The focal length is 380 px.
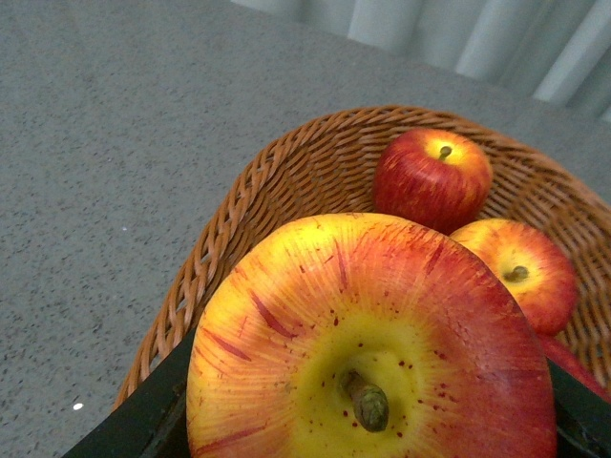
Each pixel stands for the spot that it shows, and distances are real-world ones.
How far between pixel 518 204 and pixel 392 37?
307mm

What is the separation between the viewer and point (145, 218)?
0.870ft

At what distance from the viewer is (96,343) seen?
0.208 metres

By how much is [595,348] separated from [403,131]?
17.7cm

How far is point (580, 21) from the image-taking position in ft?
1.337

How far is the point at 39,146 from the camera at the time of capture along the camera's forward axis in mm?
298

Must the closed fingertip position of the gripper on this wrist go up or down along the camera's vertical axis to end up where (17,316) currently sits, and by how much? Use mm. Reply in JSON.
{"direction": "down", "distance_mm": 24}

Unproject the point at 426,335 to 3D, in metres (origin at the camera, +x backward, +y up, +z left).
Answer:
(-0.063, -0.017, -0.020)

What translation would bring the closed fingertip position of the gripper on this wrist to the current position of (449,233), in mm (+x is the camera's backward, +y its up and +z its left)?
(-124, 22, -77)

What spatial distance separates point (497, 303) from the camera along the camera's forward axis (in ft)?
0.216

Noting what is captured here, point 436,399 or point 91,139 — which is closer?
point 436,399

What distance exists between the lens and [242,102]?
0.365 metres

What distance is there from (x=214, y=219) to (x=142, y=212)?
103 mm

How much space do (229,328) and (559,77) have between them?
52.8cm

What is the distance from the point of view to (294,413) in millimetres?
62

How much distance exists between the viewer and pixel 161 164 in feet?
0.987

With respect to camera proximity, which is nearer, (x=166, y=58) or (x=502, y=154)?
(x=502, y=154)

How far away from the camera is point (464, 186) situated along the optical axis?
0.212m

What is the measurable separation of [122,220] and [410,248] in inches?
9.56

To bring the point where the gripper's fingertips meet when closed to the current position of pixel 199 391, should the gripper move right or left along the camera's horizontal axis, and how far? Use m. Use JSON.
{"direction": "left", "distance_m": 0.027}

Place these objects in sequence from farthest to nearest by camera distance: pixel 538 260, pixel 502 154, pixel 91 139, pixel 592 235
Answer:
pixel 91 139 > pixel 502 154 > pixel 592 235 > pixel 538 260

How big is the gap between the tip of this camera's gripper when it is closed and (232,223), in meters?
0.103

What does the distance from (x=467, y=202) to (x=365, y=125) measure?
94 millimetres

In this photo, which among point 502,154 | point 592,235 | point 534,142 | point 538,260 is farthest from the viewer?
point 534,142

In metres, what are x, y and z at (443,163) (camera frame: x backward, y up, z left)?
(-0.217, 0.041, -0.079)

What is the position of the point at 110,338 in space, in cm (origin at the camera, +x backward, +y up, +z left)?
(-21.1, -5.7, 10.8)
